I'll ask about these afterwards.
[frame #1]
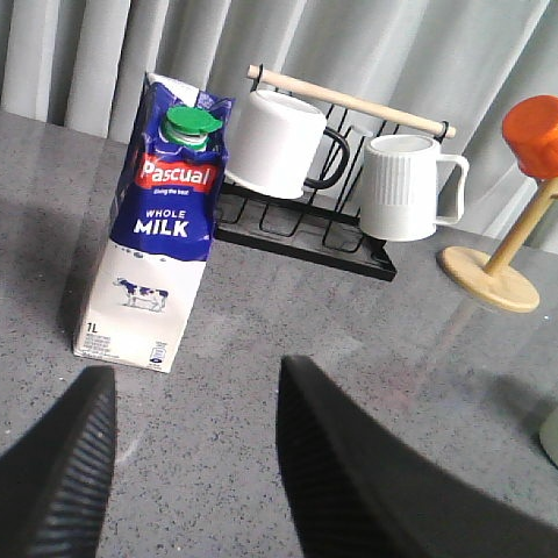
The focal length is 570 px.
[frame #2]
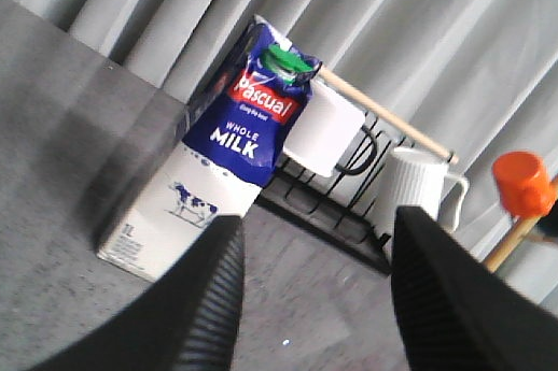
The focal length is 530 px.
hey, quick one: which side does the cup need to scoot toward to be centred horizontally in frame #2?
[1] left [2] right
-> 1
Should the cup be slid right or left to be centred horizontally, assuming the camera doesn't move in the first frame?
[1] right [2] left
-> 2
